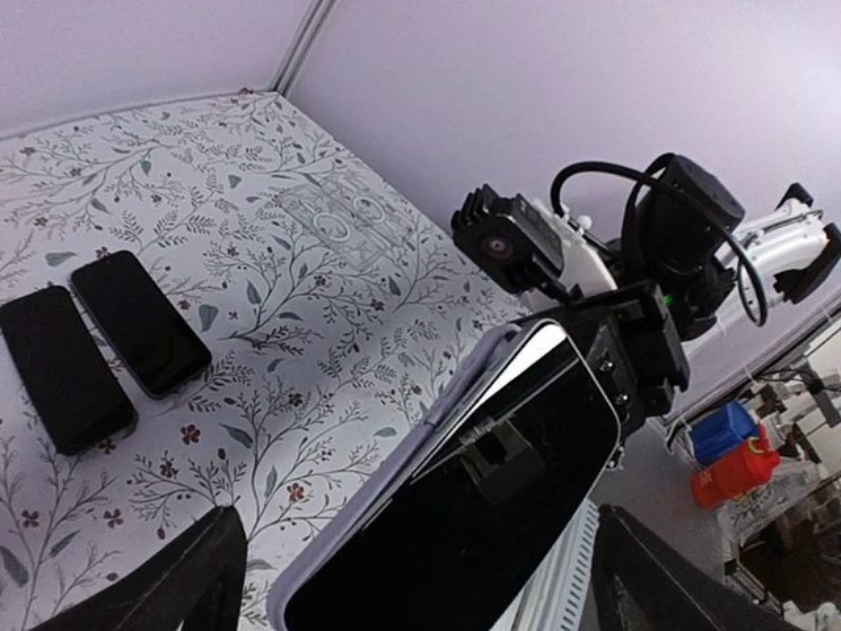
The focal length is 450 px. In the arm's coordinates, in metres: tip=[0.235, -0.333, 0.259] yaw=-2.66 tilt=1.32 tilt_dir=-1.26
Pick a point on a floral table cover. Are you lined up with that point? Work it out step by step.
Floral table cover: at (337, 309)
Where the gripper would land if lowered vertically: (391, 548)
Error right in the image ≈ 0.050 m (as if seen from straight overhead; perspective puts the point's pixel left of the landing spot)
Error up in the image ≈ 0.328 m
Image right, in the arm's axes = (cos(yaw), sin(yaw)) = (cos(-2.66), sin(-2.66)) = (-0.886, -0.463)
Image up, in the arm's axes = (-sin(yaw), cos(yaw)) = (0.463, -0.886)
Move = error right * image right + error up * image up = 0.050 * (-0.886, -0.463) + 0.328 * (0.463, -0.886) = (0.108, -0.314) m
New position = tip + move = (0.235, -0.333) + (0.108, -0.314) = (0.343, -0.647) m
Length of the move = sqrt(0.108^2 + (-0.314)^2) = 0.332 m
Lined up (within 0.02 m)? 0.332 >= 0.02, so no
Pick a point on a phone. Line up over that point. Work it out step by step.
Phone: at (162, 351)
Where the gripper would land if lowered vertically: (391, 548)
Error right in the image ≈ -0.099 m
Error up in the image ≈ 0.187 m
Image right, in the arm's axes = (cos(yaw), sin(yaw)) = (cos(-2.66), sin(-2.66)) = (-0.886, -0.463)
Image up, in the arm's axes = (-sin(yaw), cos(yaw)) = (0.463, -0.886)
Move = error right * image right + error up * image up = -0.099 * (-0.886, -0.463) + 0.187 * (0.463, -0.886) = (0.174, -0.120) m
New position = tip + move = (0.235, -0.333) + (0.174, -0.120) = (0.409, -0.453) m
Length of the move = sqrt(0.174^2 + (-0.120)^2) = 0.211 m
Lined up already (within 0.02 m)? 0.211 >= 0.02, so no
